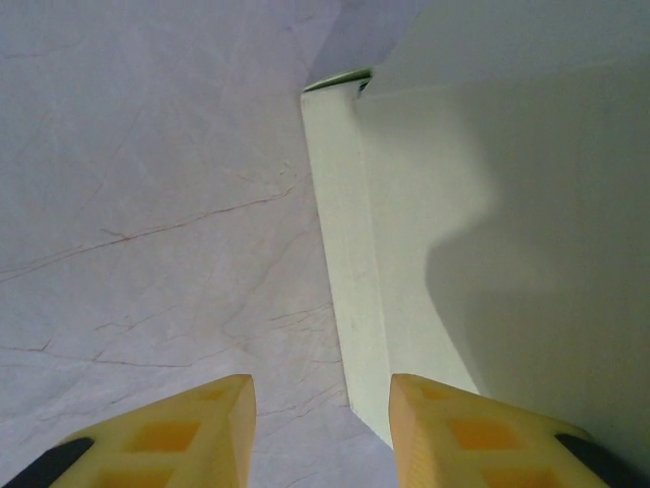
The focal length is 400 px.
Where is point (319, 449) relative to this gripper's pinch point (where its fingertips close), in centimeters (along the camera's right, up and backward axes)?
(-0.1, -6.4, -9.9)

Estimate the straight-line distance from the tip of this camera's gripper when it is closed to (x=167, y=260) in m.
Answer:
0.07

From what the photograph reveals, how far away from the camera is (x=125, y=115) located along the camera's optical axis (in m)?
0.12

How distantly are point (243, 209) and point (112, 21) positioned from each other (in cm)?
6.8

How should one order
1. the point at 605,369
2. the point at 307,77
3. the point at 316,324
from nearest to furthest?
1. the point at 605,369
2. the point at 307,77
3. the point at 316,324

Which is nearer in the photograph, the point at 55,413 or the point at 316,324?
the point at 55,413

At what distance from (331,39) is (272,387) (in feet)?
0.47

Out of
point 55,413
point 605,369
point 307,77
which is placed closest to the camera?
point 605,369

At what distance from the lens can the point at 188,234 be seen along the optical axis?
13.5 cm

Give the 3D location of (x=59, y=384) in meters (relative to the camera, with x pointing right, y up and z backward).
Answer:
(-0.079, -0.042, -0.120)

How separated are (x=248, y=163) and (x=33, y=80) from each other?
65mm

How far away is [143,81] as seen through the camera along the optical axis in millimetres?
118

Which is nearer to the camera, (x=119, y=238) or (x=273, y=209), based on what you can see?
(x=119, y=238)

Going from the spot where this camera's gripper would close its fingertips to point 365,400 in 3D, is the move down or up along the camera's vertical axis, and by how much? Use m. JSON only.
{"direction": "down", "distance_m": 0.034}

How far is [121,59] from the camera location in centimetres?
11.4

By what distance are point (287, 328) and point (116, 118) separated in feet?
0.33

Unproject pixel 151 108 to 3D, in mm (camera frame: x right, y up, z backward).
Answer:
(-51, 42, -121)

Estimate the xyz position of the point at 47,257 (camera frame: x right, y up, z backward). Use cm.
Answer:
(-7.7, -0.4, -11.2)

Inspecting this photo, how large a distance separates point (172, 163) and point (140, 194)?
0.55 inches

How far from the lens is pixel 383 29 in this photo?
16.7cm

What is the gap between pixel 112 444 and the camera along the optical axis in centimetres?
6.2

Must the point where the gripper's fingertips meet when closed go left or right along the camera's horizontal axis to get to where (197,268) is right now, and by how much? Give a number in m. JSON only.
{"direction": "left", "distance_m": 0.043}

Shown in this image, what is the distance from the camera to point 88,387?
12.5cm

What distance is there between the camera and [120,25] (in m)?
0.11

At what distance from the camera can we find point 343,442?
201 millimetres

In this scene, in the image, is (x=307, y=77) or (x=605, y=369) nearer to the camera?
(x=605, y=369)

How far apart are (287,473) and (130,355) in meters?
0.10
